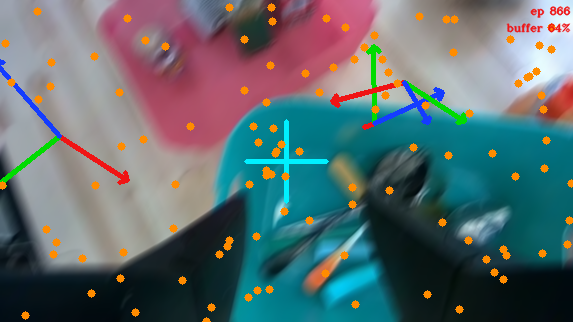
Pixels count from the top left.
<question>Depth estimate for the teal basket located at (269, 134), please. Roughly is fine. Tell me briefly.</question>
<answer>About 0.27 m.</answer>
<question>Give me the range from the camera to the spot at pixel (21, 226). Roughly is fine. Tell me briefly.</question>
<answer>Around 0.36 m.</answer>
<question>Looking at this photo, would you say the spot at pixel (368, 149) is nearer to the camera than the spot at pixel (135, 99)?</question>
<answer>yes</answer>
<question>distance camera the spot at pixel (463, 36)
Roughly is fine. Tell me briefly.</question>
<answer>Close to 0.34 m.</answer>
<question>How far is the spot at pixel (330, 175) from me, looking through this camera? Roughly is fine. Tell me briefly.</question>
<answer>Depth: 0.32 m.</answer>
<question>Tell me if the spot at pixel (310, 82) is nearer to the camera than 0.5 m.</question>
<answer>yes</answer>
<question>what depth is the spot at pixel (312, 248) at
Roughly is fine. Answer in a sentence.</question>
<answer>The depth is 0.31 m.</answer>
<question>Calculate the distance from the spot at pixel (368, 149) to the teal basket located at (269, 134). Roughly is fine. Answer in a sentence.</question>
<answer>The distance is about 0.10 m.</answer>
